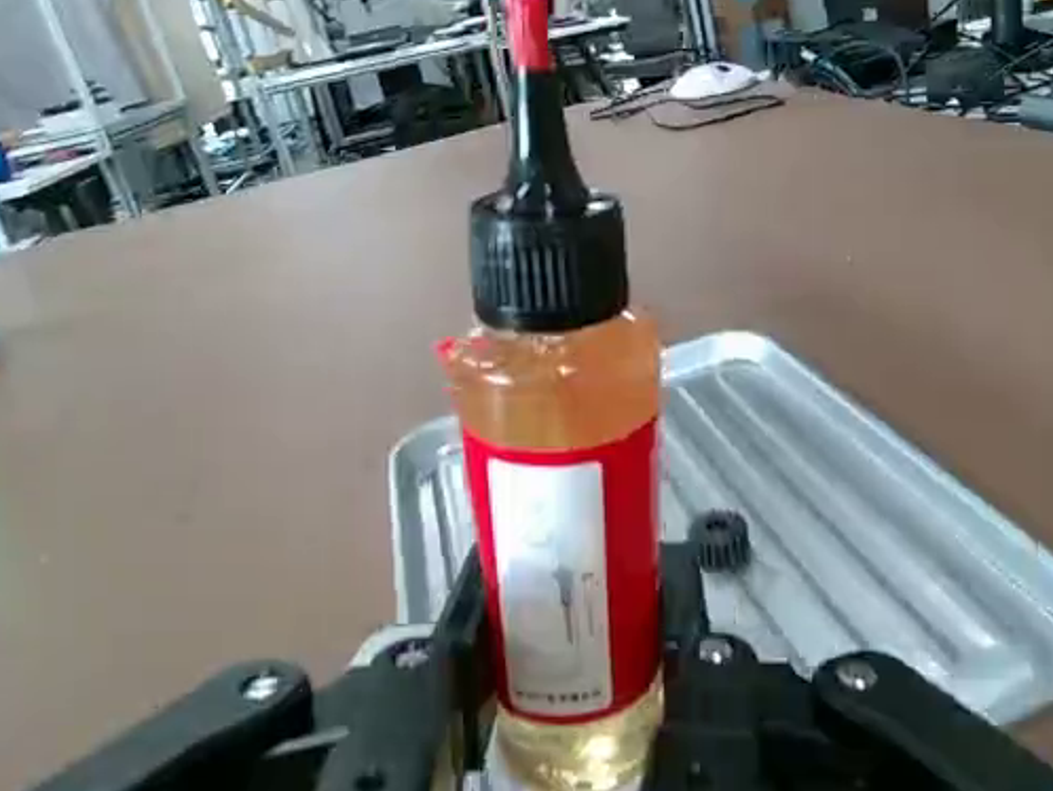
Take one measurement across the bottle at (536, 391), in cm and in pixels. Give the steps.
Physical size ≈ 2.9 cm
Endpoints: (453, 392), (658, 391)
Size in pixels = √((658 − 453)² + (392 − 391)²) = 205 px
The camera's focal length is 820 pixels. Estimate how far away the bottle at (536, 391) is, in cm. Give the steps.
Distance = focal length × physical size ÷ size in pixels = 820 × 2.9 ÷ 205 = 11.6 cm
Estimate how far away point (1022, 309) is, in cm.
42.8
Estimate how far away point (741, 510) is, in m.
0.316
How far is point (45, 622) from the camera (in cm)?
34.1
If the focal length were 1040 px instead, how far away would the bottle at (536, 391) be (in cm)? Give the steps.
Distance = focal length × physical size ÷ size in pixels = 1040 × 2.9 ÷ 205 = 14.7 cm
